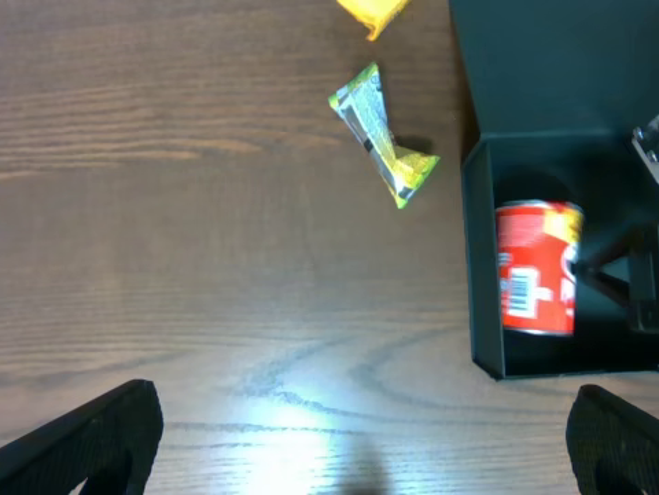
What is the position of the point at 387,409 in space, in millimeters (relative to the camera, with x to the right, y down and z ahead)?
(53, 145, 398)

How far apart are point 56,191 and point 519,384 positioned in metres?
0.468

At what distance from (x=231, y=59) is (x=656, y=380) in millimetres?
496

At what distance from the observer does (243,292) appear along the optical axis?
41.9 cm

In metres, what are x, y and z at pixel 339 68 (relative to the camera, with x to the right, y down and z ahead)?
(0.010, -0.172, 0.428)

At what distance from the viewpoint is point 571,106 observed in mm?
329

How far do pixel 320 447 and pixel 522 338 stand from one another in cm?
20.6

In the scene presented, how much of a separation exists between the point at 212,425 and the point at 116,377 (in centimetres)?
10.0

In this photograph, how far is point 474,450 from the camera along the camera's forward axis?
38.8 cm

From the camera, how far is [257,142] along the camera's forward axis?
0.429m

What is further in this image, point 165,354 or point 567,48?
point 165,354

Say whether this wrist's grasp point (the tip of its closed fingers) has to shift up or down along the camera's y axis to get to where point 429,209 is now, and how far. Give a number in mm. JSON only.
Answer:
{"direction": "up", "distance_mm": 69}

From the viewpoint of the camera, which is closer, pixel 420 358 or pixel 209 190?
pixel 420 358

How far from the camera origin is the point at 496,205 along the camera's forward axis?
0.400 meters

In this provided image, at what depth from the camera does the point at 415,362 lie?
15.71 inches

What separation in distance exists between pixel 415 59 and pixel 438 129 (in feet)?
0.237

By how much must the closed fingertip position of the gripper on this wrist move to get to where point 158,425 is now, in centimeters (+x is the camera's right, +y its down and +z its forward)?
(-4.3, 0.5, 0.5)

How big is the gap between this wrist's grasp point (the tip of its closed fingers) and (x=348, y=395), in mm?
323

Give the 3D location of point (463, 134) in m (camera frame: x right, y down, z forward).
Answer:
(0.126, -0.106, 0.411)

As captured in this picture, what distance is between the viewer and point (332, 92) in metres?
0.426

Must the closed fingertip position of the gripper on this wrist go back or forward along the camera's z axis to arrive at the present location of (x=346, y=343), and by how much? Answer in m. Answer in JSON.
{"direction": "forward", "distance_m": 0.311}

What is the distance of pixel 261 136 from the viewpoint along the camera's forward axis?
42.9cm

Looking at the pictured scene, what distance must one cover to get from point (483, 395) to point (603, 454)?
338 mm

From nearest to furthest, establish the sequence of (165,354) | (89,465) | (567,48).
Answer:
(89,465) < (567,48) < (165,354)

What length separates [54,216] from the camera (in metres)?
0.441

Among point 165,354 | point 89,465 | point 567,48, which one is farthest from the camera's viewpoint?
point 165,354
